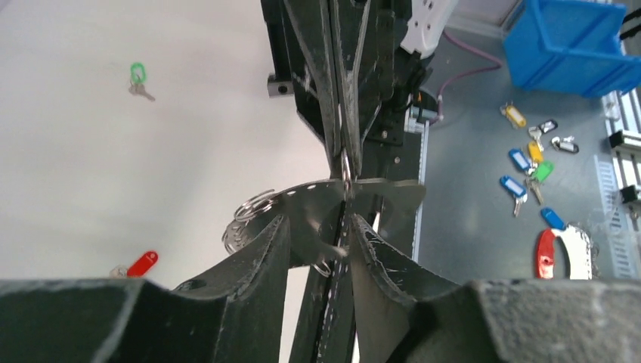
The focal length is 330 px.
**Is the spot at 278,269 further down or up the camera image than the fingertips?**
The spot at 278,269 is further down in the camera image.

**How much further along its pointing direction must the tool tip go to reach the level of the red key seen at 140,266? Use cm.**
12.3 cm more.

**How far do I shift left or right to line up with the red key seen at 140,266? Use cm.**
Roughly 26.0 cm to the left for the red key seen at 140,266.

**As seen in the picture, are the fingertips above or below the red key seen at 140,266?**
The fingertips appear above the red key seen at 140,266 in the picture.

